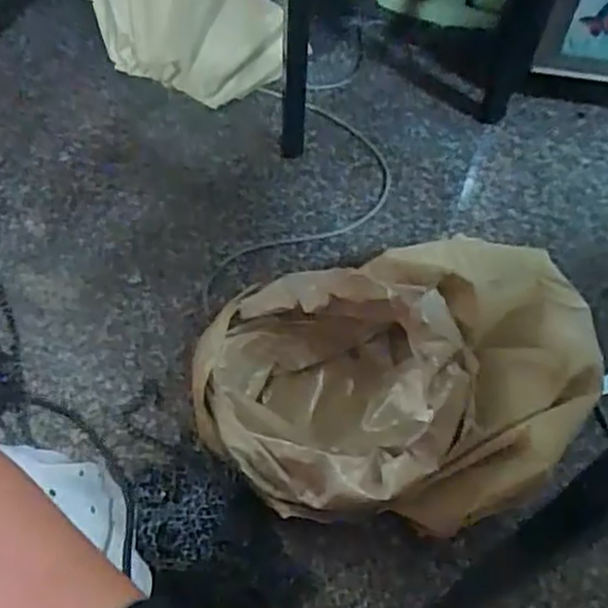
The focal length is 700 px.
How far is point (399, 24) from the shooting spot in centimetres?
135.8

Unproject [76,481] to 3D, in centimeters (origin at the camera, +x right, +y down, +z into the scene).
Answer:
(-13.4, 10.5, 39.9)

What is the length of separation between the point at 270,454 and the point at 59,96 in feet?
2.710

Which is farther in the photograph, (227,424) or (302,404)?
(302,404)

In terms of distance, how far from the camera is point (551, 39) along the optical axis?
1.148 m

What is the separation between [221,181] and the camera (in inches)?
45.23

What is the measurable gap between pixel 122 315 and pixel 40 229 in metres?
0.227

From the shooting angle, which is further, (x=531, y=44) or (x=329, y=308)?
(x=531, y=44)

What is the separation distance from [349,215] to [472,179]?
8.69 inches

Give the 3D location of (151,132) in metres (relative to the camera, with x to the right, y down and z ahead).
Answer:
(-0.265, -0.294, 1.206)

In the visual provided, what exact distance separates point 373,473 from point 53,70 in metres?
0.971

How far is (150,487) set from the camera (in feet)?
2.506

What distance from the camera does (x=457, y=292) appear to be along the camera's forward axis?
86.3 cm

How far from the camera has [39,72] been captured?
4.246 feet

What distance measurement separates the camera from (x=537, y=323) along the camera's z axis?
851 mm

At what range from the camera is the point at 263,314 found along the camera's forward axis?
94.2 cm

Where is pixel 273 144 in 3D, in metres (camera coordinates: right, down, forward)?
(-0.054, -0.271, 1.204)

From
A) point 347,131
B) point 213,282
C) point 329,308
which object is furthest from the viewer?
point 347,131

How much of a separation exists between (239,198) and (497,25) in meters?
0.605

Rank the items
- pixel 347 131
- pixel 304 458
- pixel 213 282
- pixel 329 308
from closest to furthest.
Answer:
pixel 304 458 → pixel 329 308 → pixel 213 282 → pixel 347 131

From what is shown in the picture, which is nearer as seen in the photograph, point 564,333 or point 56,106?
point 564,333

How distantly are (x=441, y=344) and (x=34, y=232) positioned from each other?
2.220 ft

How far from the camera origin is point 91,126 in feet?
3.968
